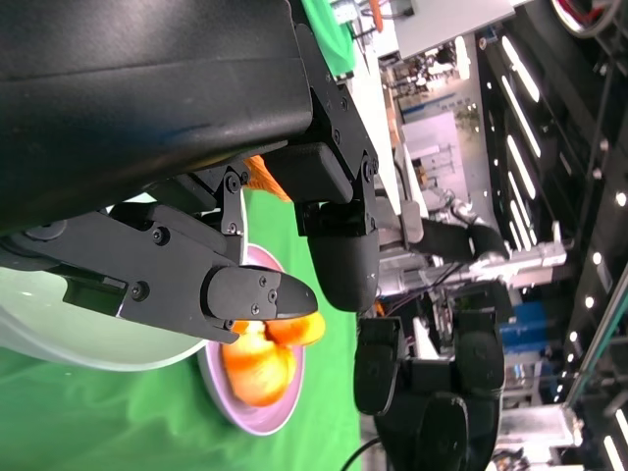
Pixel (259,143) is how far from the camera?

0.09 meters

Pixel (467,228) is how far from the camera?

2.34 meters

Pixel (450,259) is how far from the camera?

2.12 meters

Pixel (539,371) is how far from the camera?

5.66 meters

